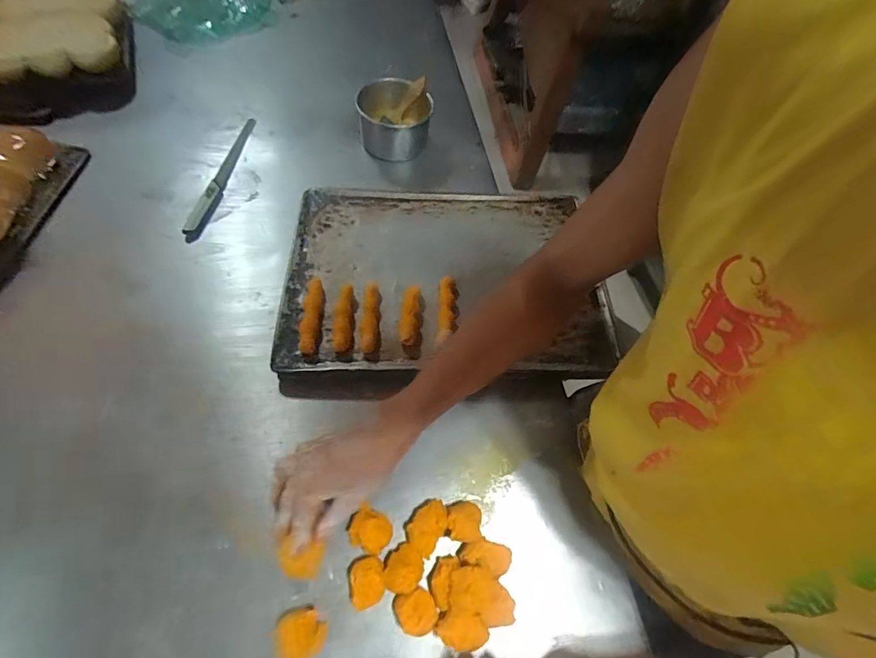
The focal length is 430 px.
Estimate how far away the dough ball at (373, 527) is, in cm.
45.3
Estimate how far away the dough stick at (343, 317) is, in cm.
57.3
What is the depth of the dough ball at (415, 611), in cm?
42.3
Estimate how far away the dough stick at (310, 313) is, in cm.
57.3
